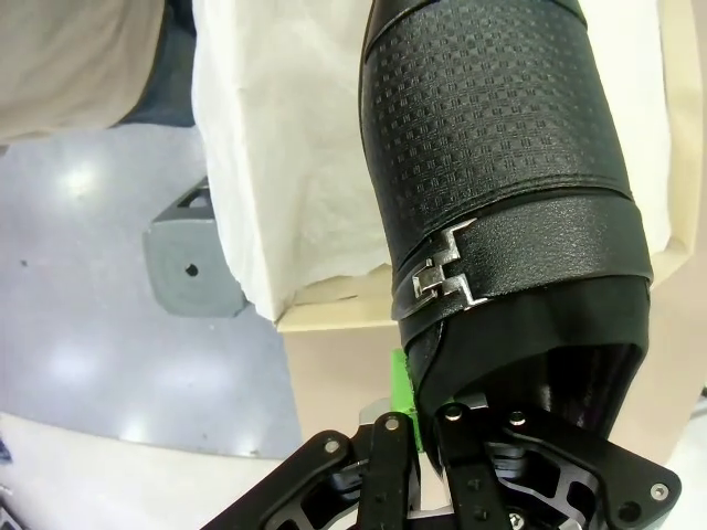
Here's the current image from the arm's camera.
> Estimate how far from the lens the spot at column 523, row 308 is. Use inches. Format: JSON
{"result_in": 3.9}
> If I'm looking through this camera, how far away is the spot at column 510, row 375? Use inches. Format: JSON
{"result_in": 5.0}
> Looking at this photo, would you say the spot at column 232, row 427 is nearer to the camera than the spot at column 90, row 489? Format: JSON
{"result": true}
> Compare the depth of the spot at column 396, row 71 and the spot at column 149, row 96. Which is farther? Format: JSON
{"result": "spot at column 149, row 96"}
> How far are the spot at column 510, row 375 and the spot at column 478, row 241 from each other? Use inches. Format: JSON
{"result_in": 2.1}
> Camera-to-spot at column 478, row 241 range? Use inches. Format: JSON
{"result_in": 4.1}
